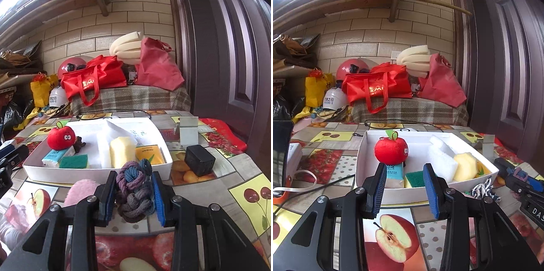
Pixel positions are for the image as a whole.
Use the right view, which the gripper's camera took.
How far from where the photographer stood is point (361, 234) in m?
0.044

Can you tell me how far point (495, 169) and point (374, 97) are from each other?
2.080 feet

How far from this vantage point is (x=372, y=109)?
0.679m

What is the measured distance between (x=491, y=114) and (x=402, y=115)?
2.078 feet

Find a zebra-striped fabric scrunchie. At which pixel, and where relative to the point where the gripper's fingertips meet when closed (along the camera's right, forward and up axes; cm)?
(483, 188), offset (13.7, 5.5, -5.8)

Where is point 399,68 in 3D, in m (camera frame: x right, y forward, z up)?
(-0.051, 0.669, 0.383)

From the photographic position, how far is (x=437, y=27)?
0.852 metres

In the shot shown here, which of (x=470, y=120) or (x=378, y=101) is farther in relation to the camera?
(x=470, y=120)

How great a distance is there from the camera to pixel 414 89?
2.819ft

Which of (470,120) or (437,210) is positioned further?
(470,120)

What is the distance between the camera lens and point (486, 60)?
2.163 feet

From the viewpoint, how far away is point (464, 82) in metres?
0.807

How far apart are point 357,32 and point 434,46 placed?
682 millimetres

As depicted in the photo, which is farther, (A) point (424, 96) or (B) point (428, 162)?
(A) point (424, 96)

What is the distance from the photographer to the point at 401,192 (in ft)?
0.575

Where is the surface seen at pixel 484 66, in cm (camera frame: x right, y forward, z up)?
(52.6, 67.3, 47.2)

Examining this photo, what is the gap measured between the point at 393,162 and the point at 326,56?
1.119 metres

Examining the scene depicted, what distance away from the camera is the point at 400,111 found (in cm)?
72.3
